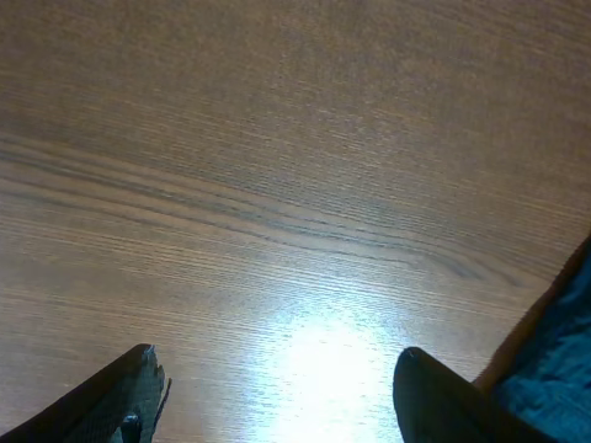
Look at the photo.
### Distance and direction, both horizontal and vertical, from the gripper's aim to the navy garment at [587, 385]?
27.8 cm to the right, 21.0 cm down.

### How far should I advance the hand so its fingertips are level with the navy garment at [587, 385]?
About 19.1 cm.

